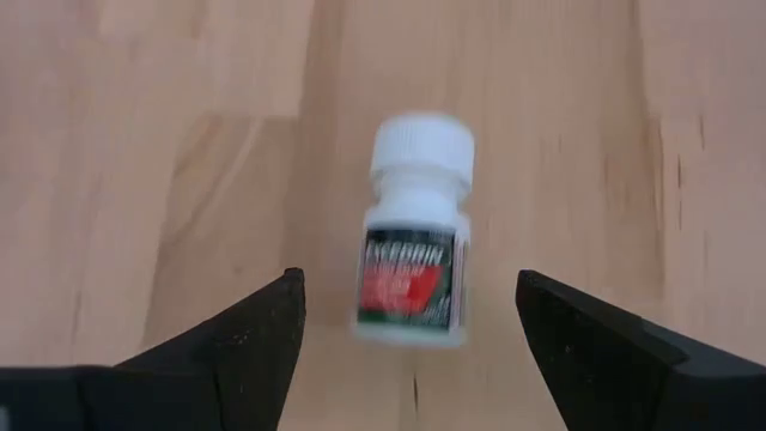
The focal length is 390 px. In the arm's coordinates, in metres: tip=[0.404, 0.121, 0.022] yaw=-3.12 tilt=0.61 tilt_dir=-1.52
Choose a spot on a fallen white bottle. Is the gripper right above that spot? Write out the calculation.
Fallen white bottle: pixel (414, 230)
Where the gripper would land: (418, 283)
Offset right in the image ≈ -0.001 m
Offset up in the image ≈ 0.013 m
Image right, in the arm's axes = (cos(yaw), sin(yaw)) = (cos(-3.12), sin(-3.12)) = (-1.000, -0.022)
Image up, in the arm's axes = (-sin(yaw), cos(yaw)) = (0.022, -1.000)
Move = offset right × image right + offset up × image up = -0.001 × (-1.000, -0.022) + 0.013 × (0.022, -1.000) = (0.001, -0.013) m
New position = tip + move = (0.404, 0.121) + (0.001, -0.013) = (0.405, 0.108) m
Length of the move = √(0.001² + (-0.013)²) = 0.013 m
Lined up (within 0.02 m)? 0.013 < 0.02, so yes
